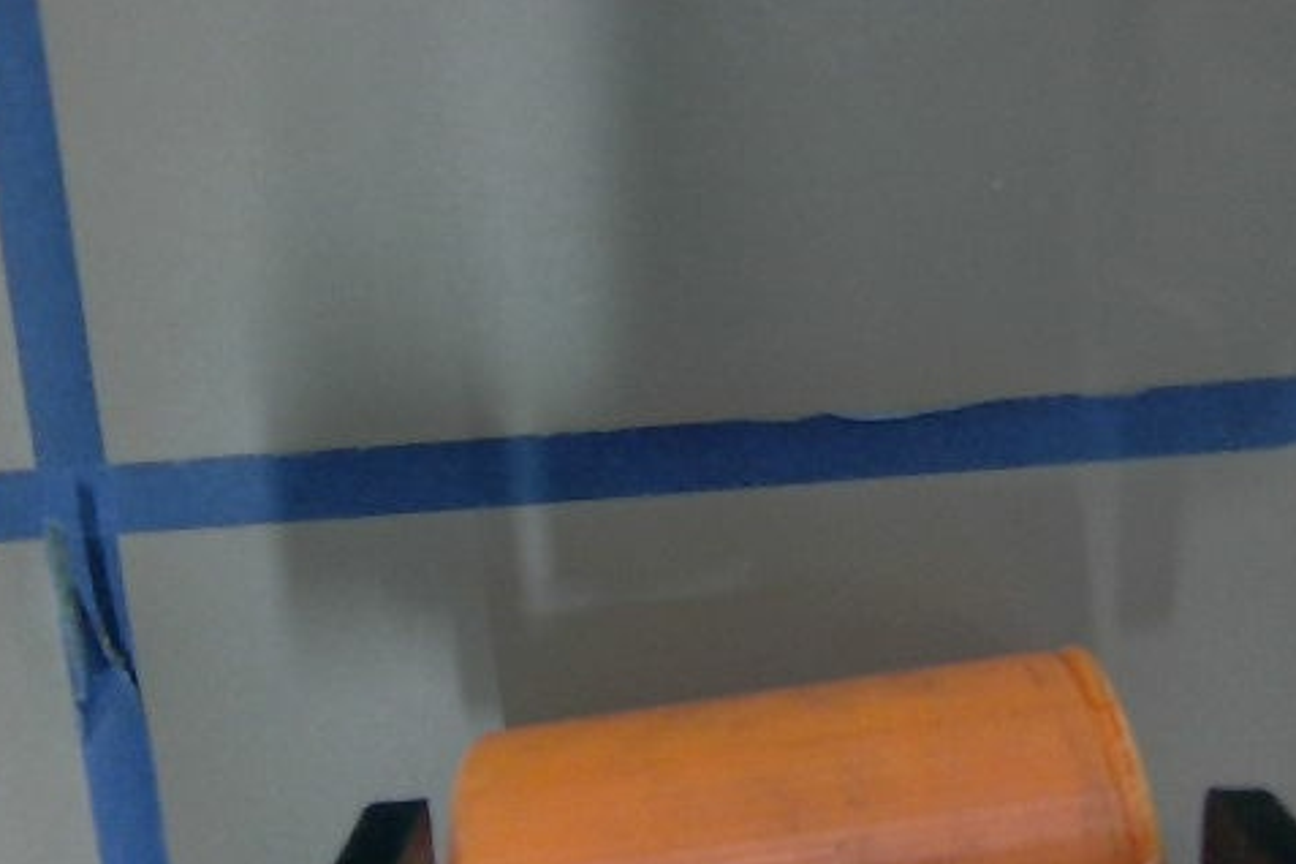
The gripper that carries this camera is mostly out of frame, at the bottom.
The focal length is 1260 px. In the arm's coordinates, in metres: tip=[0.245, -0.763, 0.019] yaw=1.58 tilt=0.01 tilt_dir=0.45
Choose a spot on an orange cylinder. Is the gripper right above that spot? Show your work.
Orange cylinder: at (811, 859)
Going straight down, the gripper lands at: (806, 823)
Offset right in the image ~ -0.001 m
Offset up in the image ~ 0.003 m
Image right, in the arm's axes = (cos(yaw), sin(yaw)) = (cos(1.58), sin(1.58)) = (-0.009, 1.000)
Image up, in the arm's axes = (-sin(yaw), cos(yaw)) = (-1.000, -0.009)
Move = offset right * image right + offset up * image up = -0.001 * (-0.009, 1.000) + 0.003 * (-1.000, -0.009) = (-0.003, -0.001) m
Goal = tip + move = (0.245, -0.763) + (-0.003, -0.001) = (0.242, -0.764) m
Length of the move = sqrt((-0.003)**2 + (-0.001)**2) = 0.003 m
Lined up (within 0.02 m)? 0.003 < 0.02, so yes
